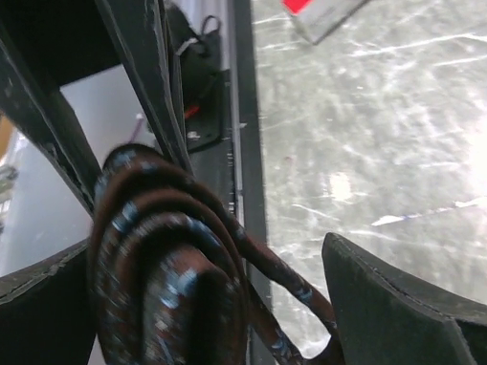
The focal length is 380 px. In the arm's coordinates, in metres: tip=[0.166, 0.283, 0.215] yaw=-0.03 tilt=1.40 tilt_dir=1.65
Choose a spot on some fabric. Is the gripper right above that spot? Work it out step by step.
Fabric: pixel (176, 302)
Where the gripper would land: (217, 241)
Gap right in the picture ≈ 0.019 m (measured in the arm's xy plane; from this camera angle, the point appears left of the landing spot)
Gap up in the picture ≈ -0.034 m
Picture right, in the arm's axes = (cos(yaw), sin(yaw)) = (cos(-0.03), sin(-0.03)) = (1.000, -0.030)
Picture up, in the arm's axes = (-sin(yaw), cos(yaw)) = (0.030, 1.000)
Move = gap right × picture right + gap up × picture up = 0.019 × (1.000, -0.030) + (-0.034) × (0.030, 1.000) = (0.018, -0.035) m
Target = tip + move = (0.166, 0.283) + (0.018, -0.035) = (0.184, 0.248) m
Length of the move = √(0.018² + (-0.035)²) = 0.039 m
Lined up (within 0.02 m)? 0.039 ≥ 0.02, so no
